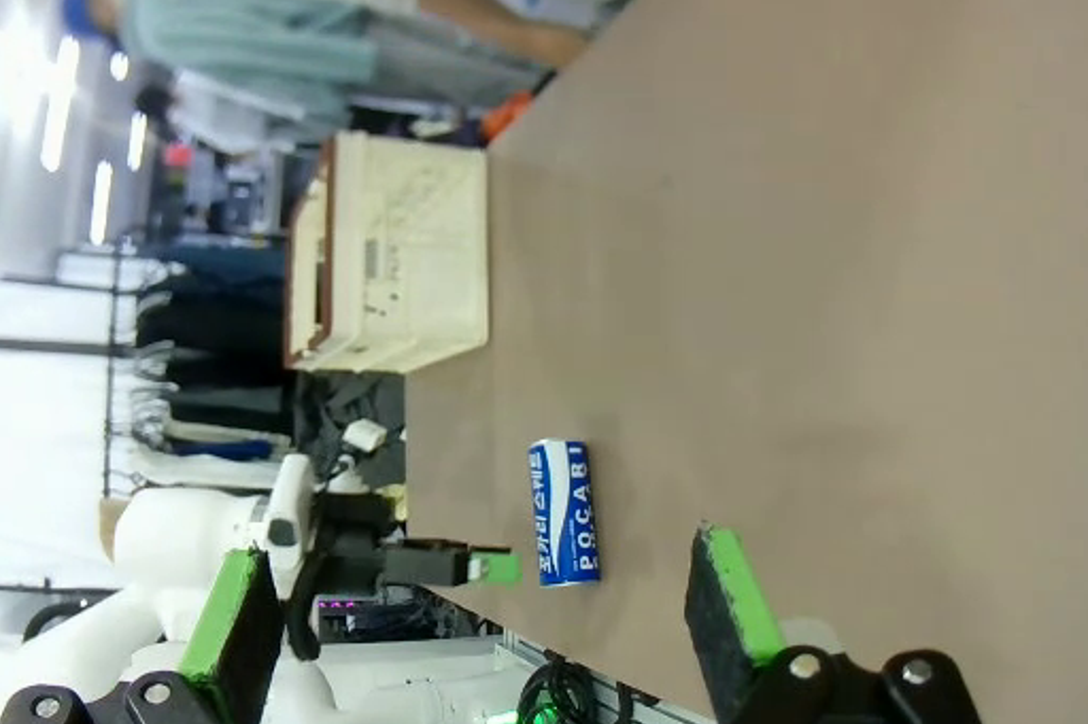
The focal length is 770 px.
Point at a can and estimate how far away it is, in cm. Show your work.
Position in the image: (564, 514)
Opposite edges: (556, 441), (570, 584)
Size in the image = √((570 − 556)² + (584 − 441)²) = 144 px
Actual size ≈ 13.0 cm
Depth = focal length × actual size ÷ size in the image = 770 × 13.0 ÷ 144 = 69.5 cm
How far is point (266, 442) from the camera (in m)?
1.954
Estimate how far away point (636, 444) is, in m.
0.622
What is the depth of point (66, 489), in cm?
206.6
